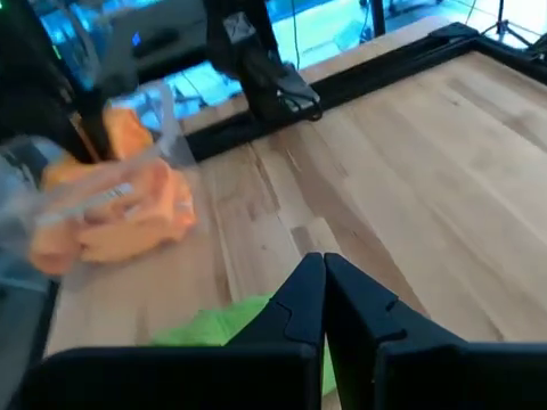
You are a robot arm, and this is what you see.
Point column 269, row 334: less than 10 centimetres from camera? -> Yes
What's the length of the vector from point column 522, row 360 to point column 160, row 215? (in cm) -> About 46.5 centimetres, straight-line.
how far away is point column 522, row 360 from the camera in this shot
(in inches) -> Depth: 1.3 inches.
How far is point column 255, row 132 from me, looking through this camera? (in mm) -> 625 millimetres from the camera.
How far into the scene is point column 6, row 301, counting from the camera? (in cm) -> Roughly 179.9 centimetres from the viewpoint.
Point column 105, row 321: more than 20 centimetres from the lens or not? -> Yes
